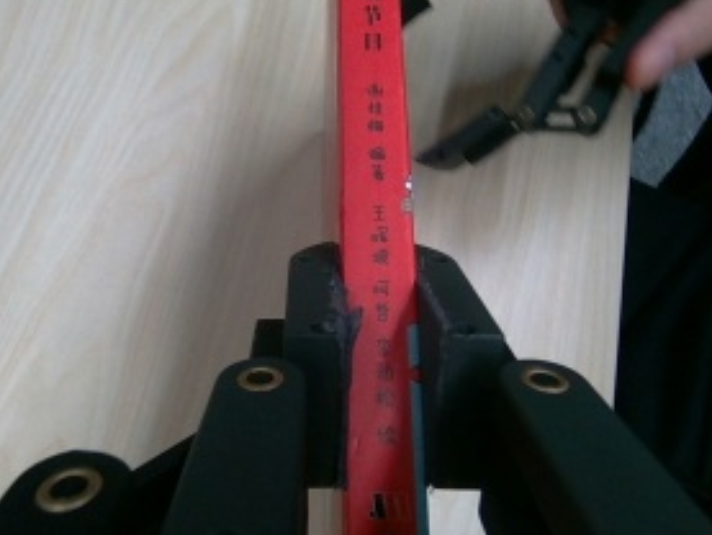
<question>What is the depth value of the surface at (607,266)?
Options: 42.5 cm | 28.7 cm | 19.3 cm</question>
<answer>28.7 cm</answer>
<question>distance the surface at (299,276) and the surface at (607,266)
Options: 15.9 cm | 10.7 cm | 23.6 cm | 35.0 cm</question>
<answer>23.6 cm</answer>
<question>Which of the two, the surface at (512,3) or the surface at (145,101), is further from the camera?
Options: the surface at (512,3) | the surface at (145,101)</question>
<answer>the surface at (512,3)</answer>
<question>Next, the distance between the surface at (651,397) and the surface at (512,3).
Options: 34.9 cm | 24.4 cm | 50.0 cm</question>
<answer>24.4 cm</answer>
<question>How far do you reckon the surface at (32,384) is from the surface at (145,101)?
Options: 7.0 cm | 15.0 cm</question>
<answer>15.0 cm</answer>
<question>how far away is the surface at (651,397) from the camera in this shot
Options: 133.8 cm | 33.6 cm | 67.1 cm | 16.9 cm</question>
<answer>33.6 cm</answer>
<question>Which has the larger distance to the camera, the surface at (299,276) or the surface at (32,384)?
Options: the surface at (299,276) | the surface at (32,384)</question>
<answer>the surface at (32,384)</answer>
